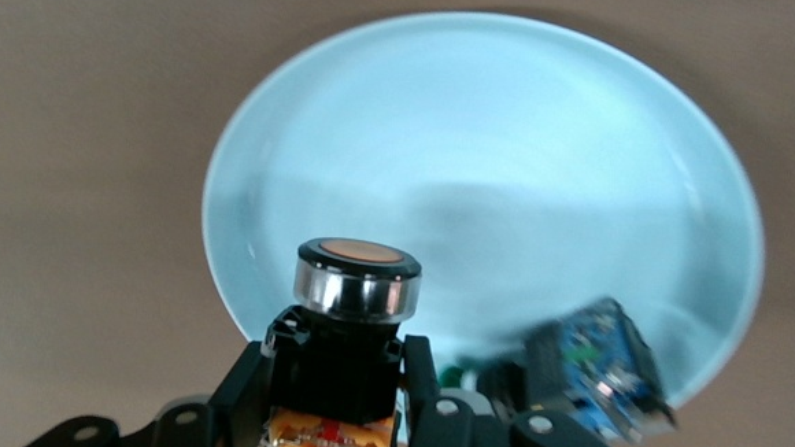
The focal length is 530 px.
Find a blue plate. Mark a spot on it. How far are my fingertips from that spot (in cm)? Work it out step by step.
Where the fingertips would meet: pixel (337, 367), depth ≈ 16.4 cm
Blue plate: pixel (476, 147), depth ≈ 17.9 cm
Forward = object depth - fingertip depth = 17.9 - 16.4 = 1.5 cm
Right of the fingertips ≈ 4.6 cm
Down from the fingertips ≈ -6.9 cm
Distance = √(forward² + right² + down²) = √(1.5² + 4.6² + (-6.9)²) = 8.4 cm
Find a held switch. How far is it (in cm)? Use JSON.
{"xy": [598, 361], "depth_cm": 17.9}
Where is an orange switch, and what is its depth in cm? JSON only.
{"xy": [351, 305], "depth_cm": 14.3}
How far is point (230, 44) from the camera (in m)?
0.18
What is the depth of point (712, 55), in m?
0.15
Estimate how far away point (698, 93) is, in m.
0.16
